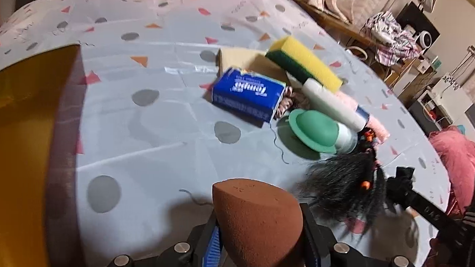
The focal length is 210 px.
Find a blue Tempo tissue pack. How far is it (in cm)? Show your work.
Location: (247, 95)
Opposite edges: (215, 81), (279, 105)
Size in pixels = sqrt((279 - 215)^2 + (105 - 81)^2) = 68 px
Physical size ≈ 7.6 cm
Depth = focal length * physical size / size in pixels = 210 * 7.6 / 68 = 23.5 cm
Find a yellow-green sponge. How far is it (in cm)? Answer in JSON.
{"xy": [304, 62], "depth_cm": 24.2}
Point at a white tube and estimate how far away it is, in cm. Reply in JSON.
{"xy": [333, 103], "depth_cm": 24.9}
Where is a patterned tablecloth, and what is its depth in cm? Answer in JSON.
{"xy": [157, 133], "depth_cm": 17.5}
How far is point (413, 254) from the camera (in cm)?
21.0
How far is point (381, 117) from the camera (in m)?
0.399
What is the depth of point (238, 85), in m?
0.221
